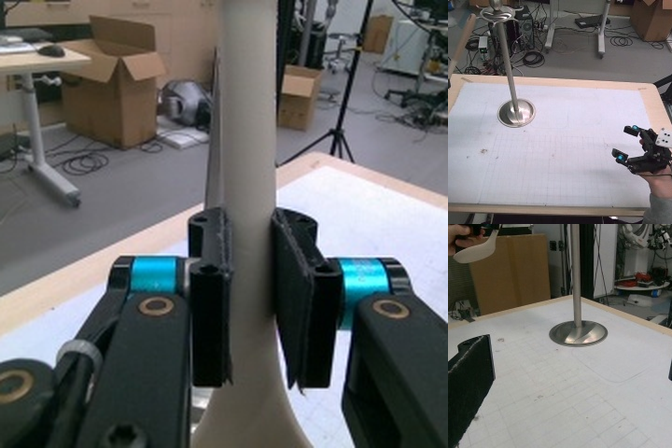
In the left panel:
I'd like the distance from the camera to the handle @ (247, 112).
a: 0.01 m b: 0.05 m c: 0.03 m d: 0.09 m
d: 0.09 m
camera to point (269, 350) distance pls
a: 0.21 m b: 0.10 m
b: 0.10 m
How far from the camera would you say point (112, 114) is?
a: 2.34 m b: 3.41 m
a: 2.34 m
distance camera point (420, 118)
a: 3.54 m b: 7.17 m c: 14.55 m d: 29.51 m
a: 3.54 m
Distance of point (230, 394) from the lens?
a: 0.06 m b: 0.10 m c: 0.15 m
b: 0.10 m
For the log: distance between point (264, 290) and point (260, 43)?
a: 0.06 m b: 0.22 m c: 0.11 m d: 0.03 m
a: 0.06 m
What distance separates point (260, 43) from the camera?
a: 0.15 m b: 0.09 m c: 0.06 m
b: 0.09 m
